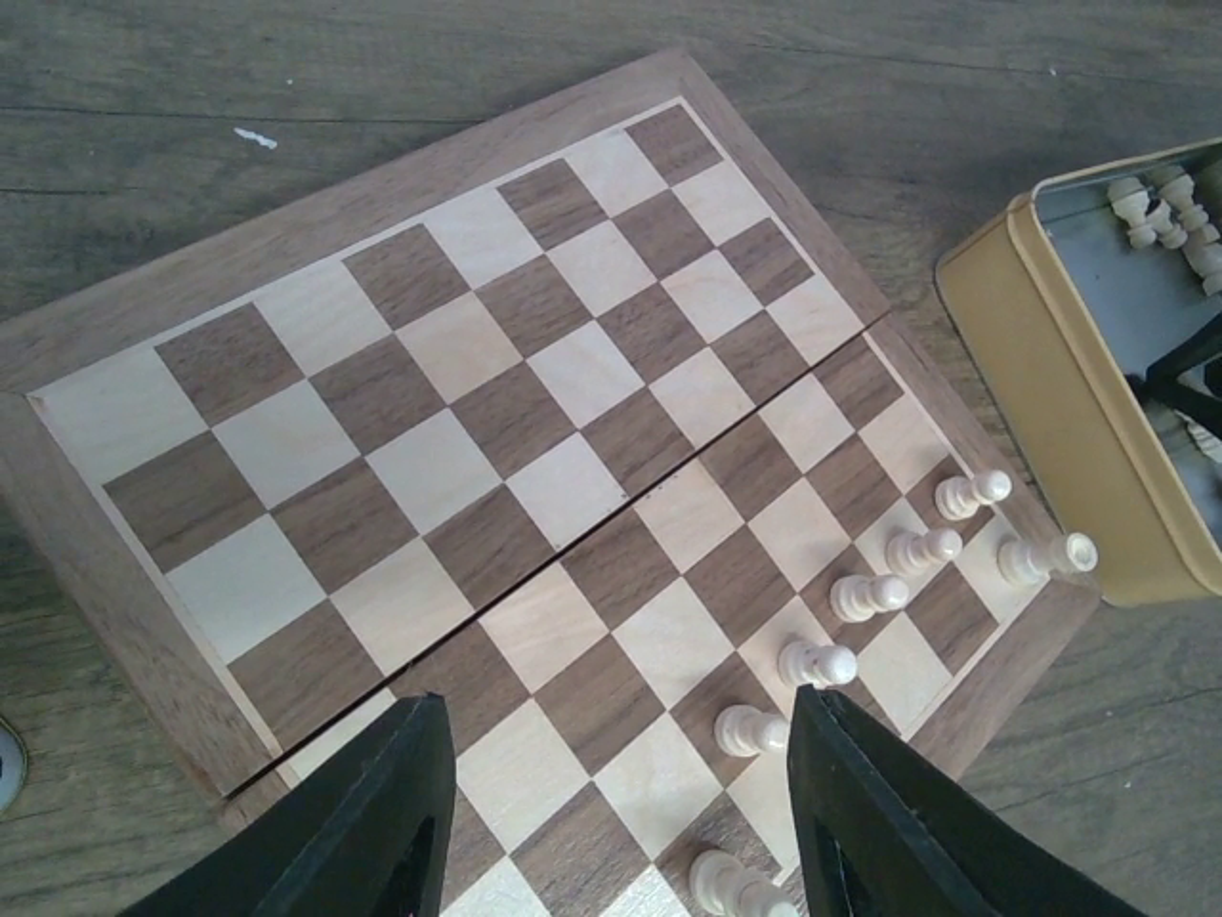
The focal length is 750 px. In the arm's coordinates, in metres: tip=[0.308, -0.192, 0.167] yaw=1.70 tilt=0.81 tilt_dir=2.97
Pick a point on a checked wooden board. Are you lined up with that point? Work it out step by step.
Checked wooden board: at (531, 425)
Going straight down, the gripper lands at: (487, 727)
Offset right in the picture: about 0.010 m
Offset up in the picture: about 0.093 m
Picture right, in the arm's axes = (cos(yaw), sin(yaw)) = (cos(1.70), sin(1.70)) = (-0.129, 0.992)
Picture up, in the arm's axes = (-sin(yaw), cos(yaw)) = (-0.992, -0.129)
Move = offset right * picture right + offset up * picture up = 0.010 * (-0.129, 0.992) + 0.093 * (-0.992, -0.129) = (-0.094, -0.002) m
Goal = tip + move = (0.308, -0.192) + (-0.094, -0.002) = (0.214, -0.194) m
Distance to move = sqrt((-0.094)^2 + (-0.002)^2) = 0.094 m
Lined up (within 0.02 m)? 0.094 >= 0.02, so no
